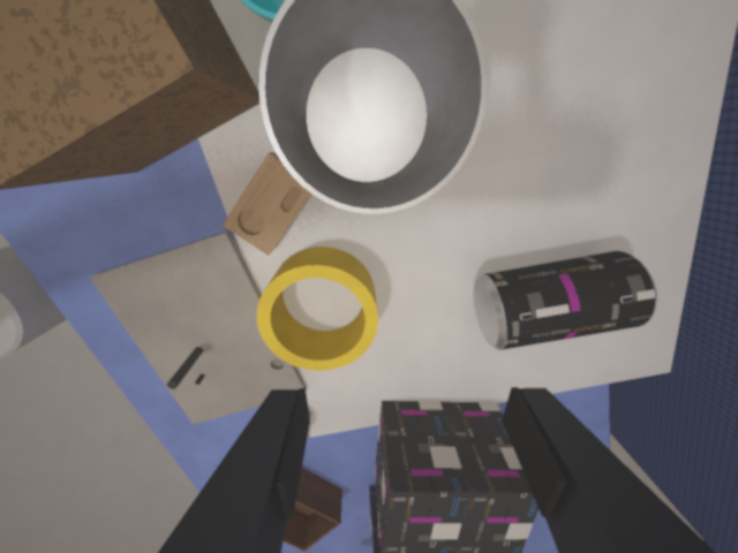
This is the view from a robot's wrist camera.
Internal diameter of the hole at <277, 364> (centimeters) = 1.3
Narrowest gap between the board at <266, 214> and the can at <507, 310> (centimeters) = 15.5
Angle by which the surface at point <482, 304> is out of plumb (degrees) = 0
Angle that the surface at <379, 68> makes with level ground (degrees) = 0
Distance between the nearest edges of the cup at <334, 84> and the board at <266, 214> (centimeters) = 1.5
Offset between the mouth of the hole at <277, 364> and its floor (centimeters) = 0.6
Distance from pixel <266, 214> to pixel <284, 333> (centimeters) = 10.2
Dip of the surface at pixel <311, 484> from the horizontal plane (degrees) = 90
